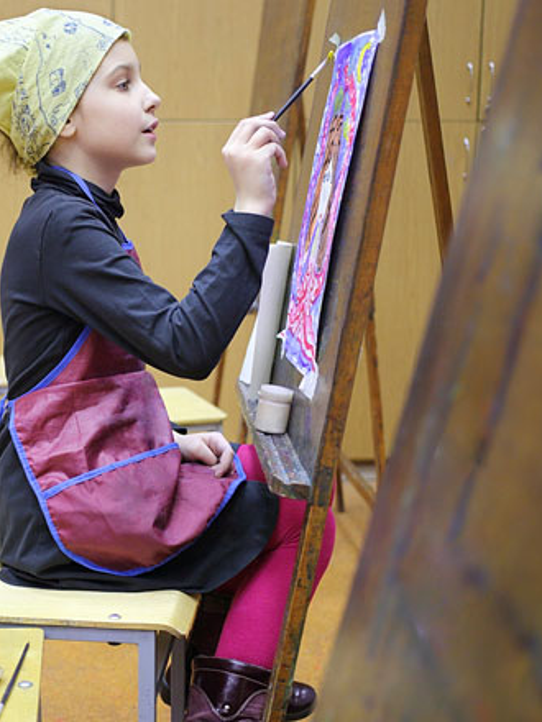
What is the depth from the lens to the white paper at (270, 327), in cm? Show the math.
Edges: (286, 242), (251, 394)
Physical span across the view: about 20.5 cm
Span in pixels = sqrt((286 - 251)^2 + (394 - 242)^2) = 156 px
Focal length: about 1050 px
Distance = focal length * physical span / span in pixels = 1050 * 20.5 / 156 = 138.0 cm
